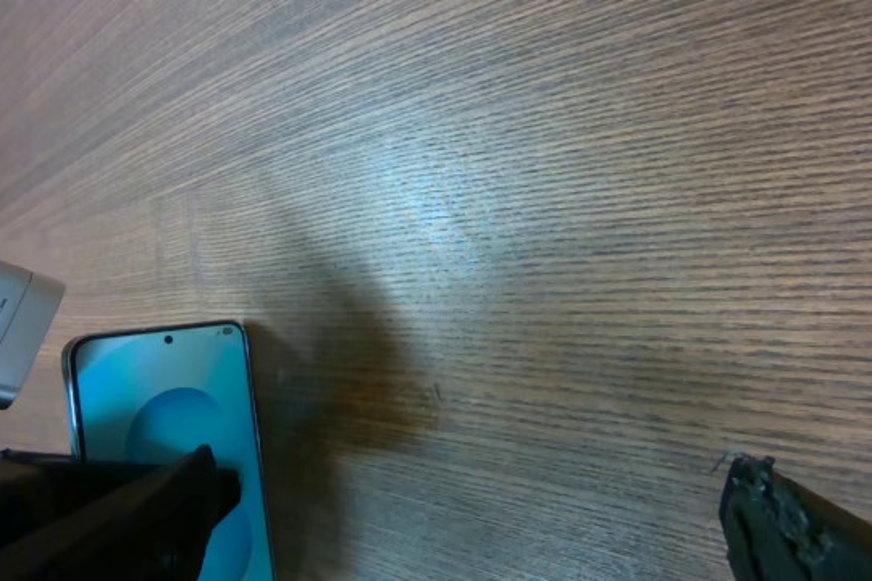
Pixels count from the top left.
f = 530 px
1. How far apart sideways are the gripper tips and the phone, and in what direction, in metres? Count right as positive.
-0.107
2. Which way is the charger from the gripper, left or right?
left
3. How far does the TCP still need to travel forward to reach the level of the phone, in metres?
0.076
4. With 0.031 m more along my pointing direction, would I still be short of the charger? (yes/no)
yes
